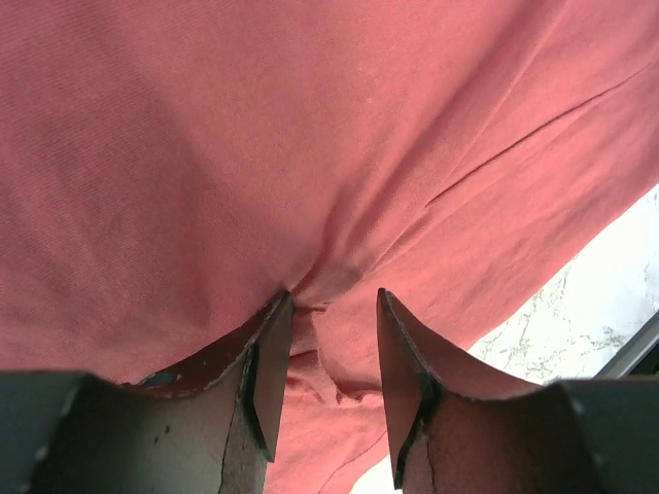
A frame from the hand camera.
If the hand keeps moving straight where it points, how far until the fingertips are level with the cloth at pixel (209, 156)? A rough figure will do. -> Around 2 cm.
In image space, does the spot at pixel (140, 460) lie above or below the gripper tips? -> Below.
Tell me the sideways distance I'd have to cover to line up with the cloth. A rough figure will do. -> Left: 4 cm.
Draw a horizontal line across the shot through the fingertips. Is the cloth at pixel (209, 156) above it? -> Yes.
